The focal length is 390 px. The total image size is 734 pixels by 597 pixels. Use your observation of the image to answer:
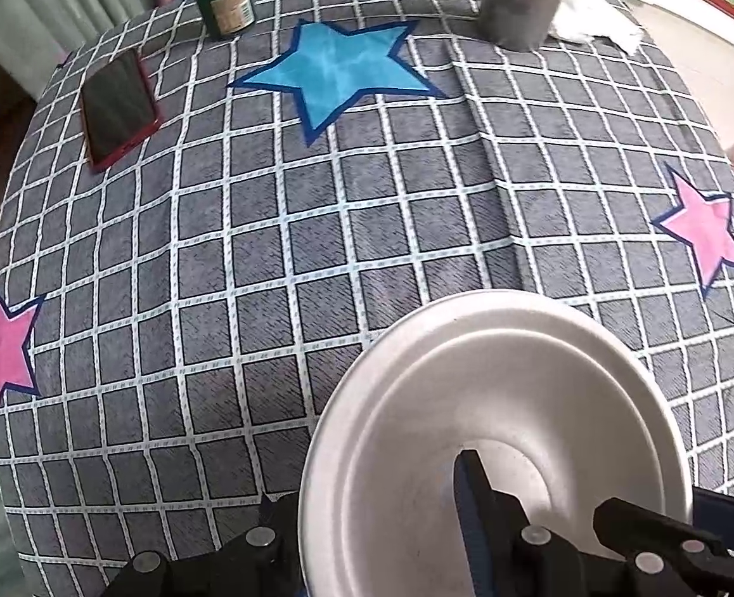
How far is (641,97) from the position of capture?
286 mm

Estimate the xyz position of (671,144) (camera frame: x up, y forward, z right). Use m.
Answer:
(0.167, 0.272, 0.288)

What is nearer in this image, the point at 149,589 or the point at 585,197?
the point at 149,589

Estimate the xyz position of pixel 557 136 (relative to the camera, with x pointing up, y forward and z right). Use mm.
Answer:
(136, 267, 148)

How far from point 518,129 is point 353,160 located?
5.16 inches

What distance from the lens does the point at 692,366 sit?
22.2 cm

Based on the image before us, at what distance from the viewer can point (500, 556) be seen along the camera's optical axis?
0.196ft

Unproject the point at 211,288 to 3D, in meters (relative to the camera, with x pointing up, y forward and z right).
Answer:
(0.009, 0.246, -0.104)

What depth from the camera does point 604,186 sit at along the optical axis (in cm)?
25.8

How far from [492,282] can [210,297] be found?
0.18 m

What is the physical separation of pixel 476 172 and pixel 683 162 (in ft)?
0.76

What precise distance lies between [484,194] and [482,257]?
0.156ft

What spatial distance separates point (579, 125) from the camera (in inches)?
10.65

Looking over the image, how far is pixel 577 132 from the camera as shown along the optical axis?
0.27 metres

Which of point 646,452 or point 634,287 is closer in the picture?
point 646,452

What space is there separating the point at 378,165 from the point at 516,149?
105mm

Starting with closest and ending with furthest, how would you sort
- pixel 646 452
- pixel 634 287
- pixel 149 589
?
pixel 149 589 < pixel 646 452 < pixel 634 287

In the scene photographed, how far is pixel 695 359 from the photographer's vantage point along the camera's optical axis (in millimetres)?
223

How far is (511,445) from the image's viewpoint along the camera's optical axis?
122 mm

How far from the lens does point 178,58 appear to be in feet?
1.00

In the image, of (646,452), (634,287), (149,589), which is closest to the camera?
(149,589)

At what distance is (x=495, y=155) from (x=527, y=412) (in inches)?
8.08

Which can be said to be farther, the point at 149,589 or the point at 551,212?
the point at 551,212
